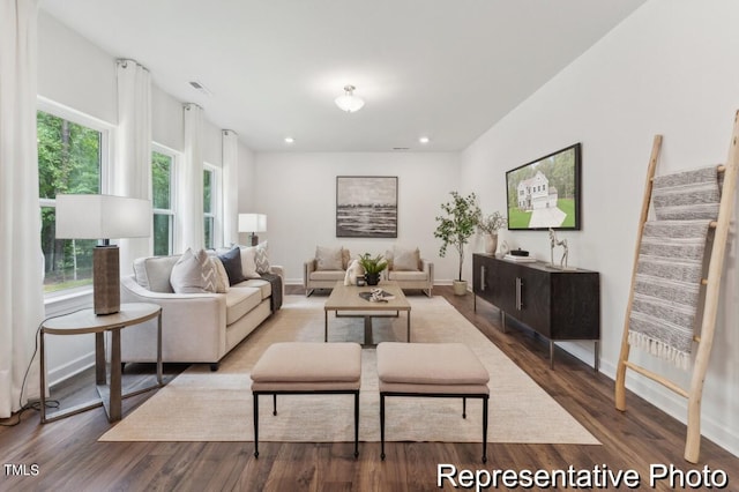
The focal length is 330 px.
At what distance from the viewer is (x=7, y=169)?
207 cm

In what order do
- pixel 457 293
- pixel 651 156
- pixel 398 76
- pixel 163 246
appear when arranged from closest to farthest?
1. pixel 651 156
2. pixel 398 76
3. pixel 163 246
4. pixel 457 293

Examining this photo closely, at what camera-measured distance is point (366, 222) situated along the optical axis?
6840mm

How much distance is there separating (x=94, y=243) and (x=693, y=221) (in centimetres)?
460

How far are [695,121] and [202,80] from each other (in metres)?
4.24

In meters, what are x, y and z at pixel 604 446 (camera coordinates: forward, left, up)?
(1.79, -1.27, -1.08)

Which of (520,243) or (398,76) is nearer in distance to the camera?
(398,76)

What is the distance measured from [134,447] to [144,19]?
9.68ft

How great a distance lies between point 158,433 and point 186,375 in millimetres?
798

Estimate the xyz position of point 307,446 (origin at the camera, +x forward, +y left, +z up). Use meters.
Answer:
(1.79, 0.33, -1.08)

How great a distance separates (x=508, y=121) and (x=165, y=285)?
4.60 metres

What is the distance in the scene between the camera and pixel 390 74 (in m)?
3.40

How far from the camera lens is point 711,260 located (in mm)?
1695

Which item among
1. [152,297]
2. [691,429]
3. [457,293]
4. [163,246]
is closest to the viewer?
[691,429]

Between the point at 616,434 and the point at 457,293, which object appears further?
the point at 457,293

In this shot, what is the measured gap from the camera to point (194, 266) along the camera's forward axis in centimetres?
300

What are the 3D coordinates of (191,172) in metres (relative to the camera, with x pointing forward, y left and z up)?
(4.34, 2.34, 0.96)

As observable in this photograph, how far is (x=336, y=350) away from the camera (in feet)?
6.14

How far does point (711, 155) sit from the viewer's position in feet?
6.22

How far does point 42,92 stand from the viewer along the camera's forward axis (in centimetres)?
251

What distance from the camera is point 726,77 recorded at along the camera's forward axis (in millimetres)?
1817

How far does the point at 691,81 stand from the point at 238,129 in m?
5.45

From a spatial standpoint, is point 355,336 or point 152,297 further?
point 355,336
